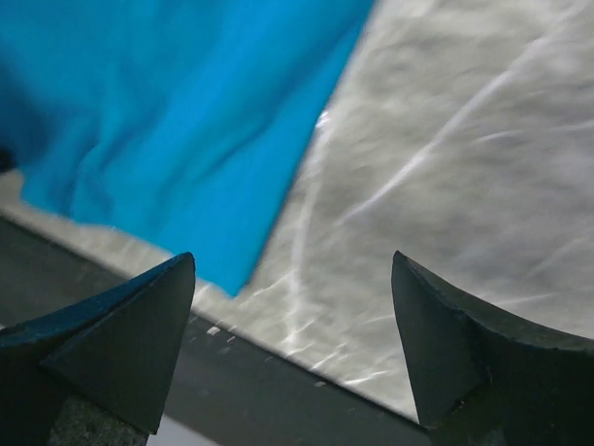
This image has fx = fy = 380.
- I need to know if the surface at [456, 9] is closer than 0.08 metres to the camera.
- no
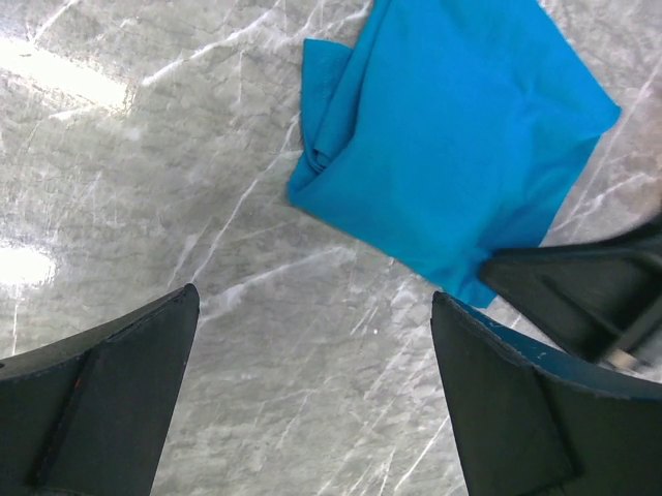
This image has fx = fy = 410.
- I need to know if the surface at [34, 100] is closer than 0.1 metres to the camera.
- no
